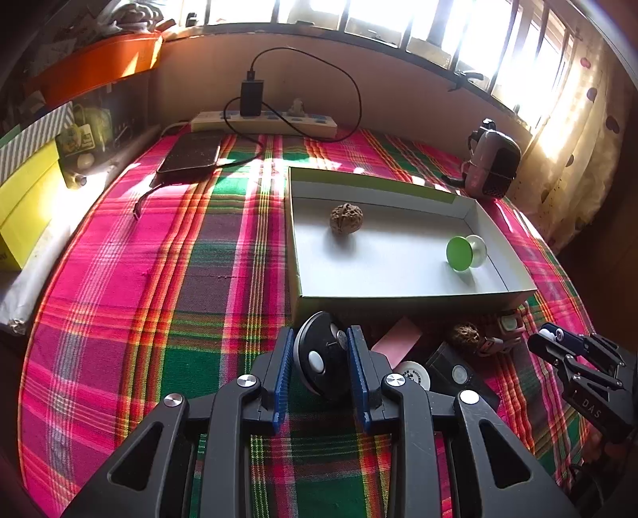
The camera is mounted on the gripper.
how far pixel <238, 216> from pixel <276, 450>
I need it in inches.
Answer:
The distance is about 7.4 in.
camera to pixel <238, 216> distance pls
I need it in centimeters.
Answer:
Pixel <238, 216> sits about 21.2 cm away.
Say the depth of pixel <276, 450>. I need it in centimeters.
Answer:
Looks like 10.3 cm.
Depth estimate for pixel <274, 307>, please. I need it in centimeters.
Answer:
Maybe 15.9 cm.
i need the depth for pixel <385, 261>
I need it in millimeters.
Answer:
It's about 205 mm away.
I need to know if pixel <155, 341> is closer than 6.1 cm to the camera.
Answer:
no
